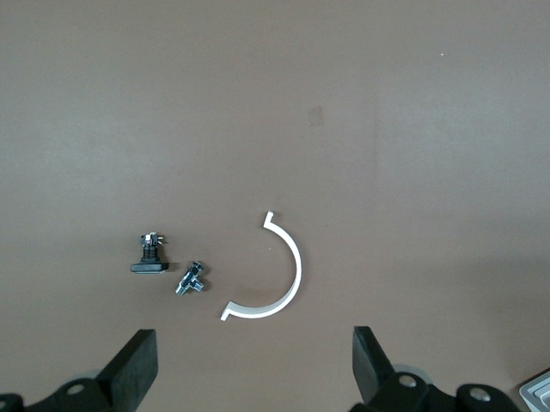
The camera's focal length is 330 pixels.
Along where the gripper points, the separation between its tips and the white curved strip located at column 234, row 309 is 367mm.
Measured sideways from the fingers, the position of the white curved strip located at column 234, row 309 is 61mm left.
